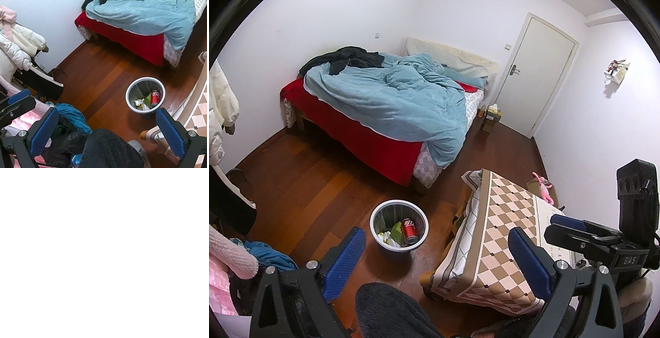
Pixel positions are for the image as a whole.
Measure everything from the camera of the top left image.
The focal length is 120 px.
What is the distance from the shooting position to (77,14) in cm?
157.7

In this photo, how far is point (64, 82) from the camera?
62.24 inches

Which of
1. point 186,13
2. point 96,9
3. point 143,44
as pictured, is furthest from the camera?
point 96,9

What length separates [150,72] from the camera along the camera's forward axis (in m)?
1.067

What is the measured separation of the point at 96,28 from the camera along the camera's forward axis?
4.614ft

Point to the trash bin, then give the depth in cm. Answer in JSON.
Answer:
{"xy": [129, 94], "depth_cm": 76.3}

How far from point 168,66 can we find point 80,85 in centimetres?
99.6

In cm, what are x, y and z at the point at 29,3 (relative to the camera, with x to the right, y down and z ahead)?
(-105.1, -109.5, 109.1)

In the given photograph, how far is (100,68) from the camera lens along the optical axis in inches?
55.64

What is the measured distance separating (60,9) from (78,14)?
1.023ft

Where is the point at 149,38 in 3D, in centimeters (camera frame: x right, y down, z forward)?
(35.1, -34.5, 80.1)

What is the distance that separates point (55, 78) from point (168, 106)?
1598 mm

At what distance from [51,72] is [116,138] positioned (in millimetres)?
1479

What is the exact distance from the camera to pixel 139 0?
954 mm

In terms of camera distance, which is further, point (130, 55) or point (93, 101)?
point (130, 55)

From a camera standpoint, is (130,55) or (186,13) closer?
(186,13)

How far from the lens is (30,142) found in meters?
0.063

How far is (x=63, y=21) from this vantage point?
151.9 centimetres
